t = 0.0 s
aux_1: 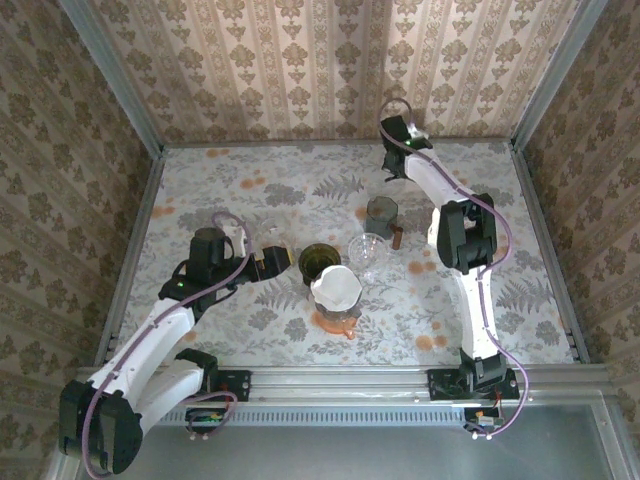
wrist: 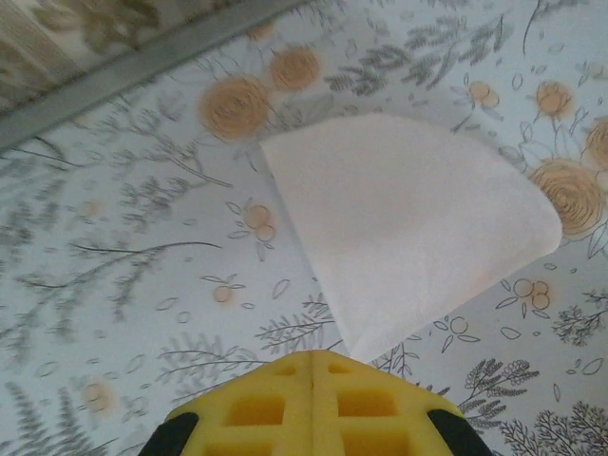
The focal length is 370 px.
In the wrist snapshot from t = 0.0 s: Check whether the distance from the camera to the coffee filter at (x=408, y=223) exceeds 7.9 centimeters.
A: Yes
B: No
A

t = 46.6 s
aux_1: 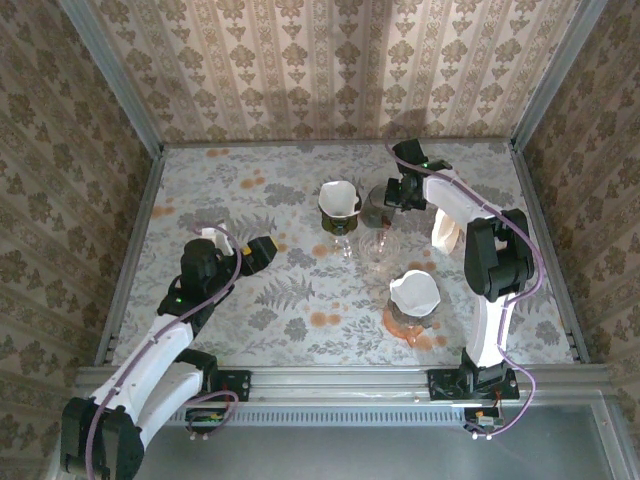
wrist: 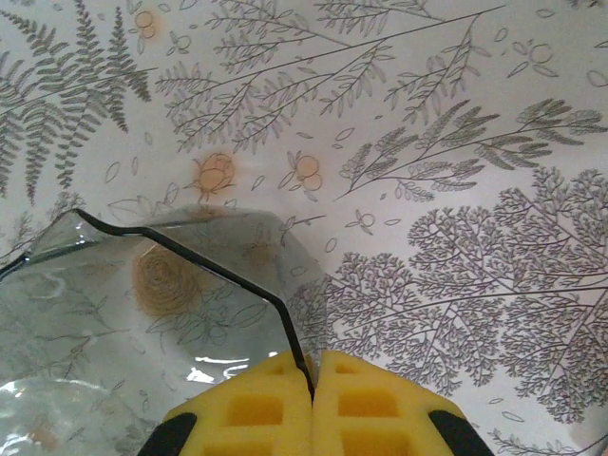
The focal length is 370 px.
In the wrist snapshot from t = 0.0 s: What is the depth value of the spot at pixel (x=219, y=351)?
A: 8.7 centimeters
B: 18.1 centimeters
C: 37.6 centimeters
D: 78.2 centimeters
B

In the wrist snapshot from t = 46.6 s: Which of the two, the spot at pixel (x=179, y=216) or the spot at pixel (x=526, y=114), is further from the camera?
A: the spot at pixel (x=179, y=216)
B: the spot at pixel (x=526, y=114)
A

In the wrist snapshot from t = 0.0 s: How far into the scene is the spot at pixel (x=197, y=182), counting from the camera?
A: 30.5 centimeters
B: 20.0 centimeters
B

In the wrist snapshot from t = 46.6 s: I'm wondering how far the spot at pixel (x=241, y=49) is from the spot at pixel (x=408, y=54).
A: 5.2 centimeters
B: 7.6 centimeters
B

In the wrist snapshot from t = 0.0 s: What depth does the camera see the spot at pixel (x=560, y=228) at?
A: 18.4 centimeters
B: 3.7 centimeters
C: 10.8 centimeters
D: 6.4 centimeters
A

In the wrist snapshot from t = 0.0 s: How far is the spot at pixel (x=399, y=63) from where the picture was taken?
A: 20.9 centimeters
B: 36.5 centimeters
A

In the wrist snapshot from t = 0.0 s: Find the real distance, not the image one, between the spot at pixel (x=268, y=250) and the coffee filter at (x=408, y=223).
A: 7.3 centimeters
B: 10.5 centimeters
A

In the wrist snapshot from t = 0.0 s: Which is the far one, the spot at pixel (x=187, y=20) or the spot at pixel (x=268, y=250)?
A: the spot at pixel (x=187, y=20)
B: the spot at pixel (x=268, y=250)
A

